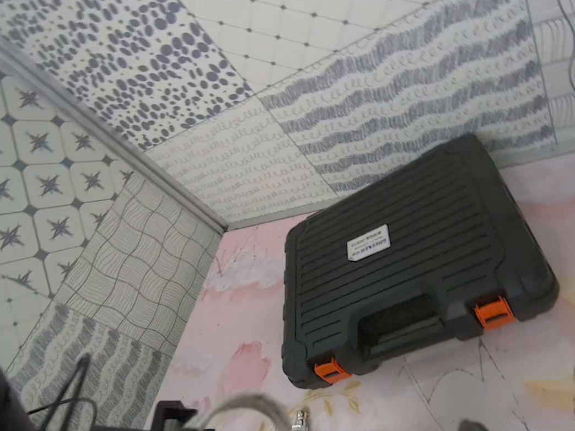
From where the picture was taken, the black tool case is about 45 cm away.
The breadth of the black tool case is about 36 cm.
